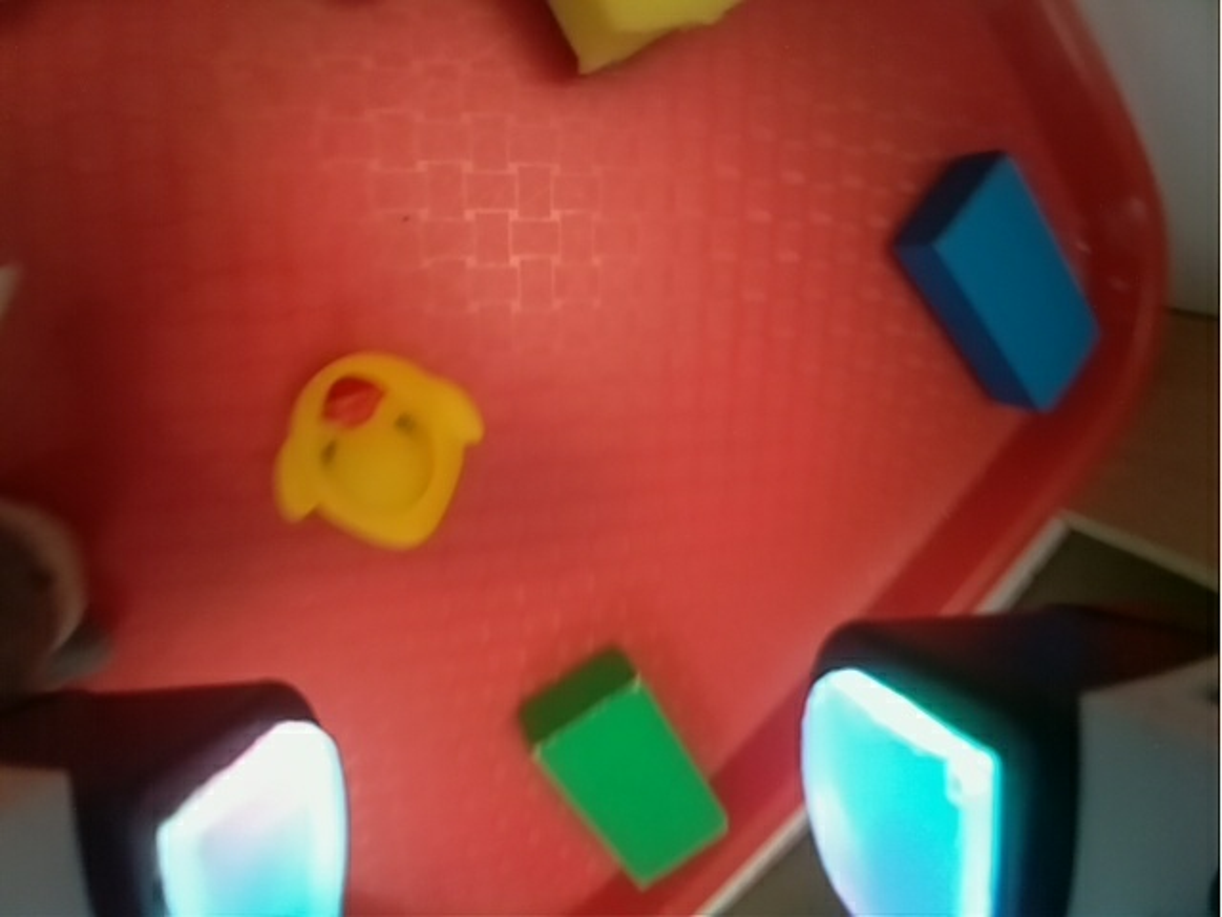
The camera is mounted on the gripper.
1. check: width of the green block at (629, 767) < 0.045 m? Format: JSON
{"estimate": true}
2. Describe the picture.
A gripper with glowing fingertips is over a red tray holding a yellow duck-like toy, a green block, a blue block and part of a yellow object.
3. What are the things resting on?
They are on a red tray with a woven-looking texture.
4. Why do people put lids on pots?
A lid keeps heat and steam in, so food cooks faster.
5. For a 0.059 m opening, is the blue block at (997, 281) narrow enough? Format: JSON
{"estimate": true}
